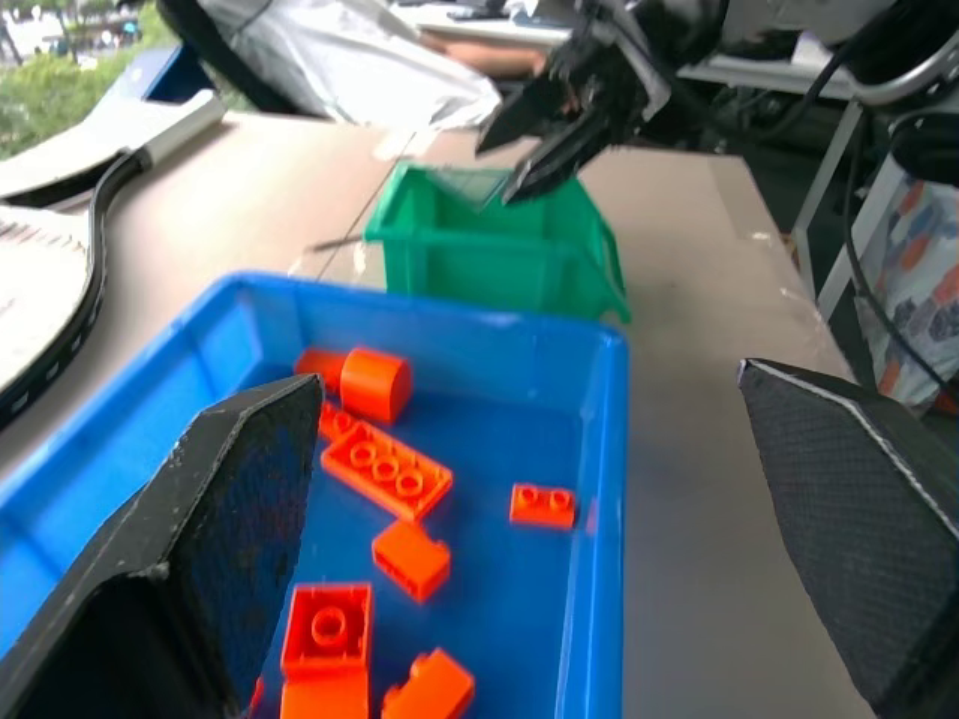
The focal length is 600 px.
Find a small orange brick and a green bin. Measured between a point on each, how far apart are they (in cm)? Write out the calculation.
Small orange brick: pixel (537, 505), depth: about 26.7 cm
Green bin: pixel (537, 255), depth: about 34.2 cm
Offset across the image: about 12.7 cm
Depth offset = 34.2 - 26.7 = 7.5 cm
Total distance = sqrt(offset across the image^2 + depth offset^2) = sqrt(12.7^2 + 7.5^2) = 14.7 cm
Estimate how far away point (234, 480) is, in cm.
6.7
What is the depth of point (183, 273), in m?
0.438
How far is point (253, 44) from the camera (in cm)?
103.5
